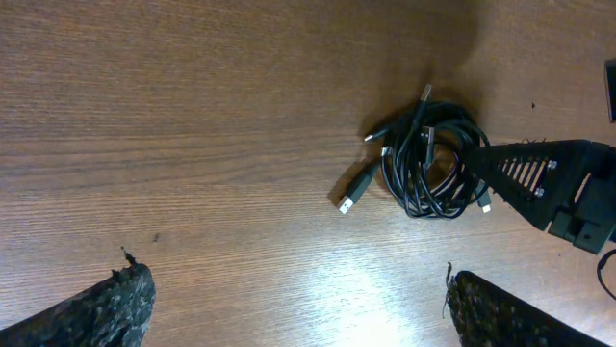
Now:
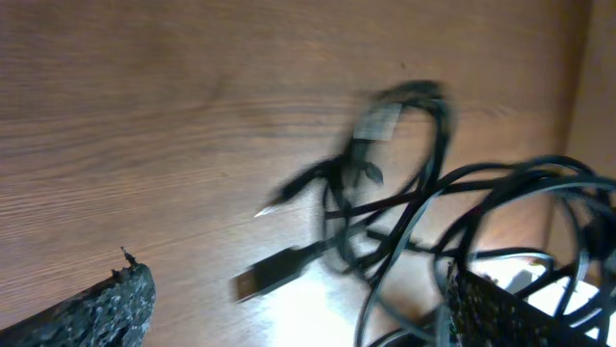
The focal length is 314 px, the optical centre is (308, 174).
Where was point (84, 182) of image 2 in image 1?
[230, 191]
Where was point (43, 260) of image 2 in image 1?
[190, 252]
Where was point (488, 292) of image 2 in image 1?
on the gripper
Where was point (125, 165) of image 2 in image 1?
[263, 180]
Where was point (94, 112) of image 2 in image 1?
[248, 132]
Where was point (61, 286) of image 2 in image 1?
[198, 277]
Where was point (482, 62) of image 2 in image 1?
out of view
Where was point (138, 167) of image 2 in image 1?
[272, 182]
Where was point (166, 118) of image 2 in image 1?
[302, 141]
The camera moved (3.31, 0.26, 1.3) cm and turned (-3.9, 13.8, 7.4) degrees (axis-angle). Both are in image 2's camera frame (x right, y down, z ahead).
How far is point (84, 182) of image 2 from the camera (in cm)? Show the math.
Same point in image 1: (230, 191)
Lens distortion: small
Corrected for the turn = (230, 191) rotated by (3.9, -13.8, -7.4) degrees = (145, 186)
Parallax in x = 145 - 84 = 61 px
Pixels from centre = 145 - 308 = -163 px
Depth = (focal length * move right - pixels from centre * move ahead) / parallax = (314 * 3.31 - (-163) * 1.3) / 61 = (1039.34 - (-211.9)) / 61 = 1251.24 / 61 = 20.5 cm
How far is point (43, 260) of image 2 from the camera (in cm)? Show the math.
Same point in image 1: (190, 252)
Lens distortion: small
Corrected for the turn = (190, 252) rotated by (3.9, -13.8, -7.4) degrees = (108, 259)
Parallax in x = 108 - 43 = 65 px
Pixels from centre = 108 - 308 = -200 px
Depth = (focal length * move right - pixels from centre * move ahead) / parallax = (314 * 3.31 - (-200) * 1.3) / 65 = (1039.34 - (-260)) / 65 = 1299.34 / 65 = 20.0 cm
